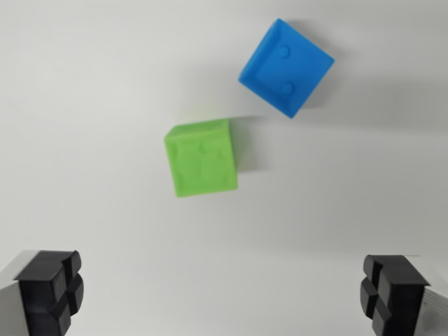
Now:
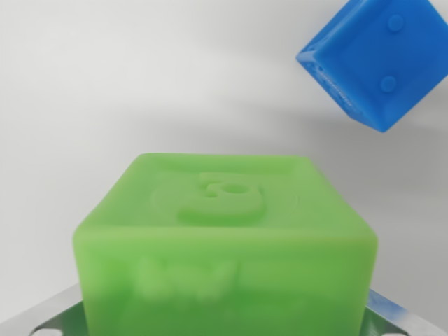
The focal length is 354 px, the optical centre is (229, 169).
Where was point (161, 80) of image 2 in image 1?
[153, 107]
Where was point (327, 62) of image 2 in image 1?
[248, 82]
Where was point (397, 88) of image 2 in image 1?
[294, 90]
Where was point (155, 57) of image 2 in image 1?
[147, 92]
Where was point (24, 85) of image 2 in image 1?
[67, 125]
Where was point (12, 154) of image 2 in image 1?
[66, 171]
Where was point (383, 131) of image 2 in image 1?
[291, 117]
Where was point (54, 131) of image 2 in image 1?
[91, 152]
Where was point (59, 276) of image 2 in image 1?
[109, 250]
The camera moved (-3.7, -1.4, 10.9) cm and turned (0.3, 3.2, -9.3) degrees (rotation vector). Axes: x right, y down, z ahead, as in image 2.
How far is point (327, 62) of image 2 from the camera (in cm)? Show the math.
Match in image 1: (248, 82)
Lens distortion: small
With the camera's turn undone = (248, 82) rotated by (-0.3, -3.2, 9.3) degrees = (242, 87)
Disparity in x = 242 − 327 = -85 px
Pixels from centre = 242 − 229 = 13 px
Depth = (focal length × move right − pixels from centre × move ahead) ÷ disparity = (354 × (-3.7) − 13 × 10.9) ÷ (-85) = (-1309.8 − 141.7) ÷ (-85) = -1451.5 ÷ (-85) = 17.1 cm
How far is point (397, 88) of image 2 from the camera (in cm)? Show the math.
Match in image 1: (294, 90)
Lens distortion: small
With the camera's turn undone = (294, 90) rotated by (-0.3, -3.2, 9.3) degrees = (285, 103)
Disparity in x = 285 − 397 = -112 px
Pixels from centre = 285 − 229 = 56 px
Depth = (focal length × move right − pixels from centre × move ahead) ÷ disparity = (354 × (-3.7) − 56 × 10.9) ÷ (-112) = (-1309.8 − 610.4) ÷ (-112) = -1920.2 ÷ (-112) = 17.1 cm
